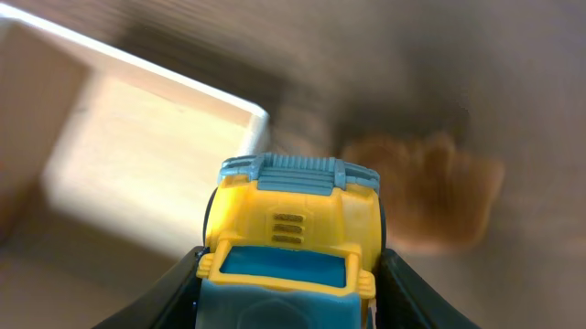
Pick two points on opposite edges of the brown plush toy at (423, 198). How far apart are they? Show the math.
Physical span ≈ 10.8 cm
Endpoints: (422, 140), (425, 253)
Span in the image = √((425 − 422)² + (253 − 140)²) = 113 px
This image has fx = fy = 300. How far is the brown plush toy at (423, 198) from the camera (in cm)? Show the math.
Distance from the camera = focal length × physical span ÷ span in the image = 300 × 10.8 ÷ 113 = 28.7 cm
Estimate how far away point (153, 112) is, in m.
0.283
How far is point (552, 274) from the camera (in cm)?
28.4
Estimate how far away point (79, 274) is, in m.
0.268
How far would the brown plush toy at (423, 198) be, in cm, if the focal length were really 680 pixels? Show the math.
Distance from the camera = focal length × physical span ÷ span in the image = 680 × 10.8 ÷ 113 = 65.0 cm
